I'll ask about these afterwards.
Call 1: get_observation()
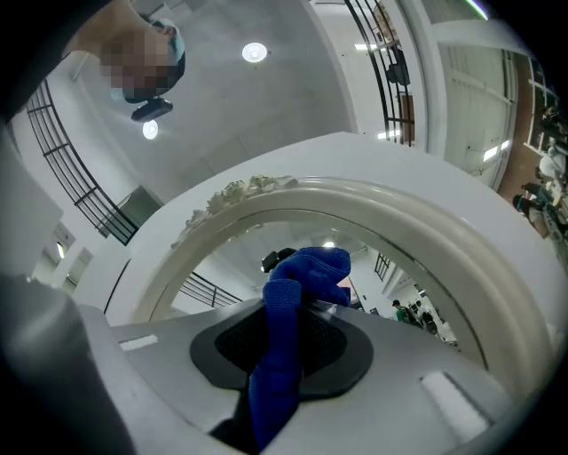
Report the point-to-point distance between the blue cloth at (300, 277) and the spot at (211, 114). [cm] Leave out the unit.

407.2

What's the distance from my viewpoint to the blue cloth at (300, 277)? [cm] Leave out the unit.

9.7

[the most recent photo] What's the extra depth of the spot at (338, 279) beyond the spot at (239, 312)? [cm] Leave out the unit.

2.1

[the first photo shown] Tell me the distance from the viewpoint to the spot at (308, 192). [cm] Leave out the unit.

17.8

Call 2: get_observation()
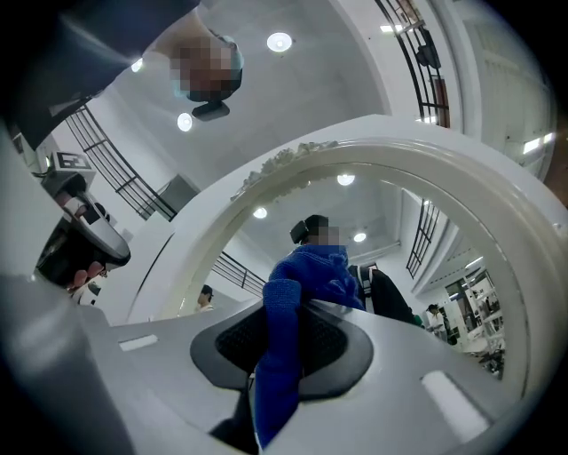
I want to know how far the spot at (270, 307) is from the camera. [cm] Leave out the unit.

8.5

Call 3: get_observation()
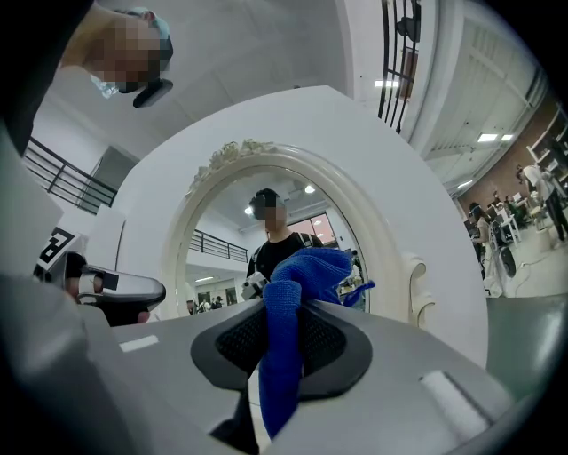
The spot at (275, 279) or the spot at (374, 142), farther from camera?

spot at (374, 142)

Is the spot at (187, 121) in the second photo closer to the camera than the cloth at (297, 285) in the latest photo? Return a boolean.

false

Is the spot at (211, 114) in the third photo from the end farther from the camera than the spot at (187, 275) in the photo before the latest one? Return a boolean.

true

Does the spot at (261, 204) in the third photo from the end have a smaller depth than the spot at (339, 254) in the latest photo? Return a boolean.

false

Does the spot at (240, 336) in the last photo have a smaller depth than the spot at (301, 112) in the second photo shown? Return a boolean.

true

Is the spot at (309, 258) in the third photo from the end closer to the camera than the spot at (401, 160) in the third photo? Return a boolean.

true

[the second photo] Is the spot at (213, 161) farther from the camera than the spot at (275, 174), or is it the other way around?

spot at (213, 161)

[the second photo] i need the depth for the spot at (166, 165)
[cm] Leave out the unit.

323.6

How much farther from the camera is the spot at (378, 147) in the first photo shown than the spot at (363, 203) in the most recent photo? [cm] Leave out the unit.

11.2

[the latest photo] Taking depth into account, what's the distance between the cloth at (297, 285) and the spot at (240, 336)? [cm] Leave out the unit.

4.9

